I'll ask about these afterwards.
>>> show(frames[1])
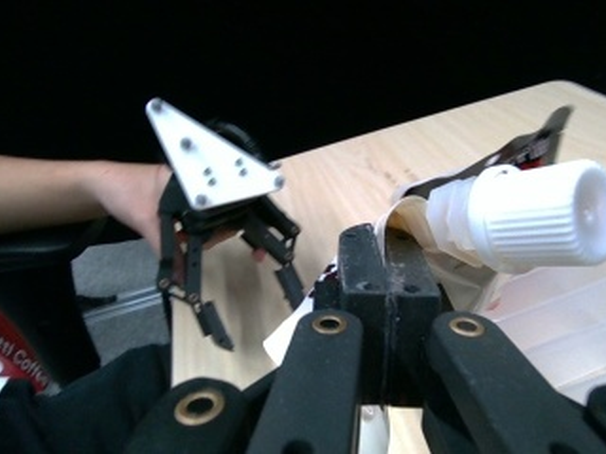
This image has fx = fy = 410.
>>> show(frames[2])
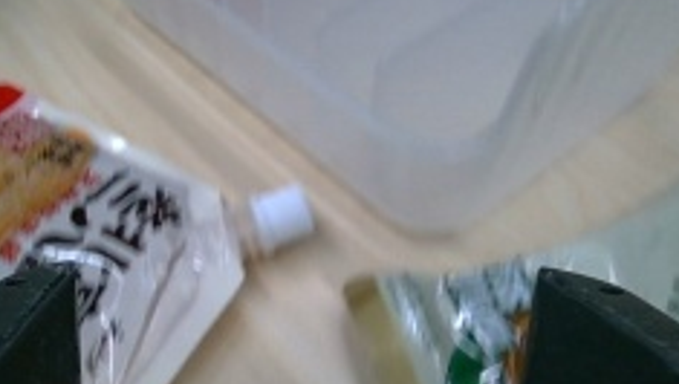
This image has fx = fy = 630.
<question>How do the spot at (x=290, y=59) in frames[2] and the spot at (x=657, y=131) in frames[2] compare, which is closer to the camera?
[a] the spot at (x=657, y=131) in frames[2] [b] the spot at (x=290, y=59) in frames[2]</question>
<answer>b</answer>
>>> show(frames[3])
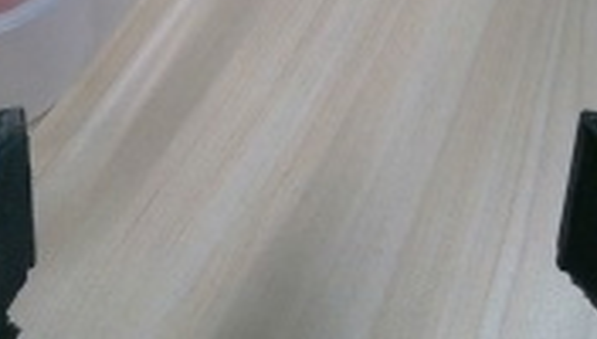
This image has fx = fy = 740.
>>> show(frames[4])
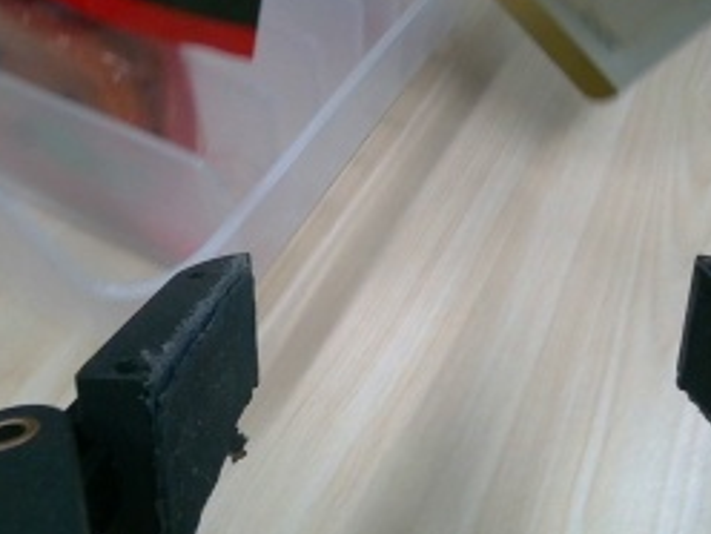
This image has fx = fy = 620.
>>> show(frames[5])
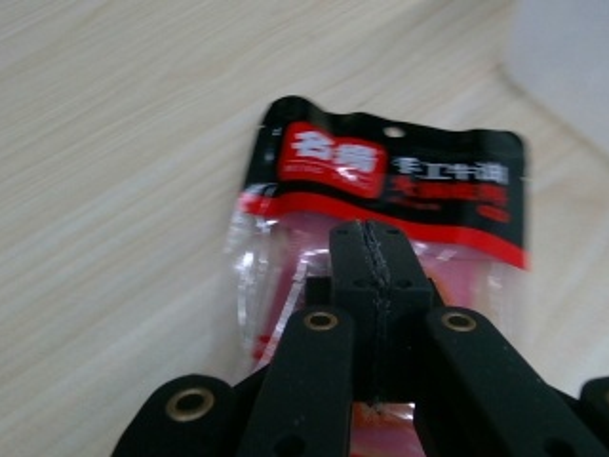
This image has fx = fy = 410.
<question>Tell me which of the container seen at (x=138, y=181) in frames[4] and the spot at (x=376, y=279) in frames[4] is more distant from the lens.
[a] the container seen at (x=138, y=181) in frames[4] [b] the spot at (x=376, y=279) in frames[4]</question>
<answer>b</answer>
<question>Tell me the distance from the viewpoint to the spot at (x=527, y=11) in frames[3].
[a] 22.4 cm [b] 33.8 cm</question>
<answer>a</answer>
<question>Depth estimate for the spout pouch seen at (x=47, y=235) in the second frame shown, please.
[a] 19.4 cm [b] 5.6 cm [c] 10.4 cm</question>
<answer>a</answer>
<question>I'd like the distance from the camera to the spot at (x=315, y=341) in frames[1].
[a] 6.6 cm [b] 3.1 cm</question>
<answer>a</answer>
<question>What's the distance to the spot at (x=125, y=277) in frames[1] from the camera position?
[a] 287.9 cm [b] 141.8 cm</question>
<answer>b</answer>
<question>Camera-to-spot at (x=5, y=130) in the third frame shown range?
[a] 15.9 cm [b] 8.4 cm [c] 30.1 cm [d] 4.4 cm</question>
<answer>b</answer>
